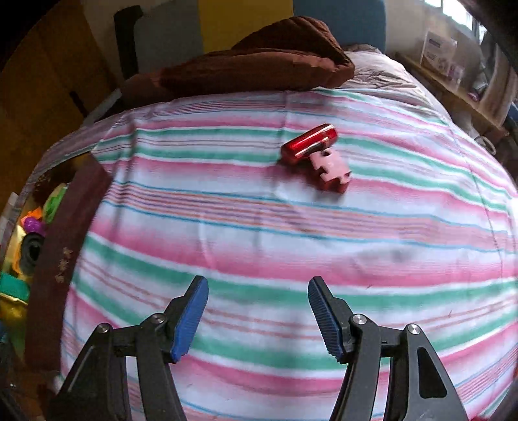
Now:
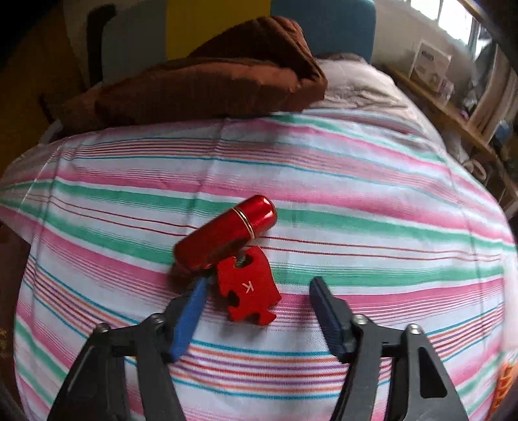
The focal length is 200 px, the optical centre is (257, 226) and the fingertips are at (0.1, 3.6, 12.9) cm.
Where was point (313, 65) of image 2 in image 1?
[343, 55]
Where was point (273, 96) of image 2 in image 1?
[321, 75]
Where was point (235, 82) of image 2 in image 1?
[295, 65]
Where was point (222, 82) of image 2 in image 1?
[285, 64]
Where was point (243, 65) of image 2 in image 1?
[295, 54]
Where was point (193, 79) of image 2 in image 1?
[262, 61]
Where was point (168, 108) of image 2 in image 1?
[242, 81]
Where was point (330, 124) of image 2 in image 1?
[358, 96]
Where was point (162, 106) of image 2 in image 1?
[236, 79]
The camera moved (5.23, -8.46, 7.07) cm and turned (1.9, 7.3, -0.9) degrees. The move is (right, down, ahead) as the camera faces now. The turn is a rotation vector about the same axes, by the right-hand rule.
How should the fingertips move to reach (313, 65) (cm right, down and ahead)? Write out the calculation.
Same point in image 1: (343, 55)
Lens distortion: too large to triangulate
Estimated depth ≈ 16.0 cm
Right of the camera ≈ 6.1 cm
Down from the camera ≈ -17.7 cm
From the fingertips = (right, down, depth) - fingertips = (6.1, -17.7, 16.0) - (0.1, 3.6, 12.9) = (6.0, -21.3, 3.1) cm
If I closed now, would that point be between the fingertips? no
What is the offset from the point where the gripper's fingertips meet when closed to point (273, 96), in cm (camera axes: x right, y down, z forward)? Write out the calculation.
Same point in image 1: (321, 75)
Lens distortion: too large to triangulate
Estimated depth ≈ 16.6 cm
Right of the camera ≈ 1.6 cm
Down from the camera ≈ -12.7 cm
From the fingertips = (right, down, depth) - fingertips = (1.6, -12.7, 16.6) - (0.1, 3.6, 12.9) = (1.5, -16.3, 3.7) cm
If I closed now, would that point be between the fingertips? no
